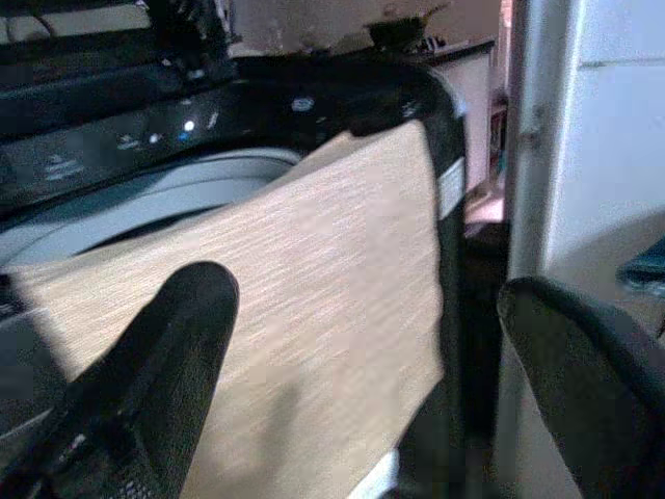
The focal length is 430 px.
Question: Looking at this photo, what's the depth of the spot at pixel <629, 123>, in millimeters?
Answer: 412 millimeters

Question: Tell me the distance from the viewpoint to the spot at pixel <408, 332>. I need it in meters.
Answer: 0.387 meters

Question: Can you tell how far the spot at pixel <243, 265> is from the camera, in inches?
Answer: 9.4 inches

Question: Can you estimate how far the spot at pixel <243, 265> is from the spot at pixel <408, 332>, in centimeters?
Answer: 20.1 centimeters

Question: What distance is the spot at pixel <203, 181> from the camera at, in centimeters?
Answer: 65.1 centimeters

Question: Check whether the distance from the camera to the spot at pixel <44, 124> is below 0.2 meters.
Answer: nope

